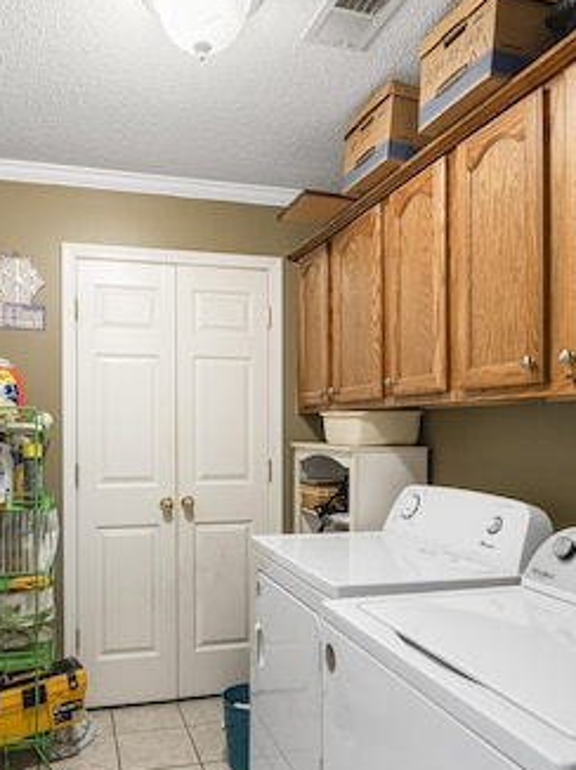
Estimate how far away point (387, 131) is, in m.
2.023
